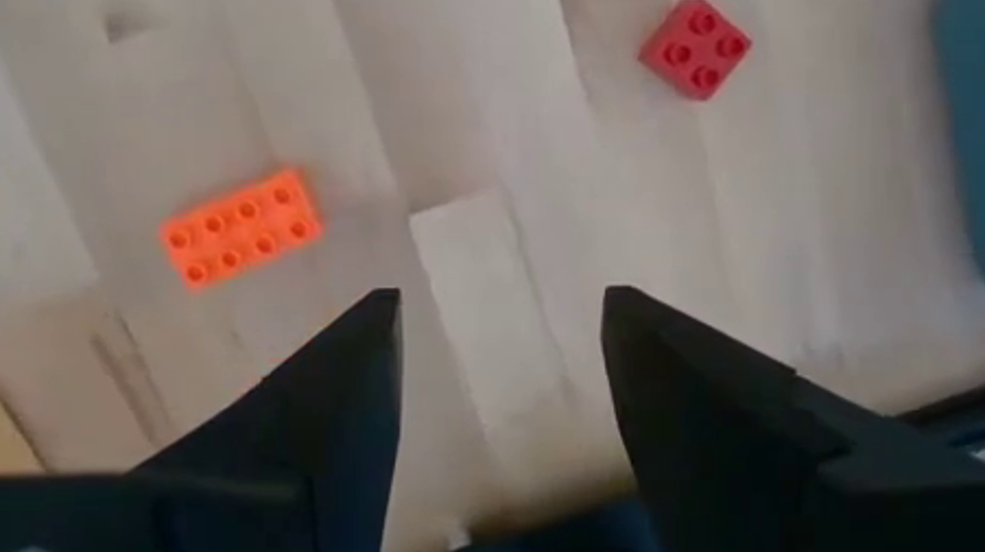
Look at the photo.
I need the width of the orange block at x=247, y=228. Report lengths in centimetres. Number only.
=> 3.2
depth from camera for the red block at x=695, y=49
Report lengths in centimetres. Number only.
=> 30.1
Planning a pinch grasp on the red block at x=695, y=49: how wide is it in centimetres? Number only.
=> 3.5
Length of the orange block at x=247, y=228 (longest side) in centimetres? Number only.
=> 6.5
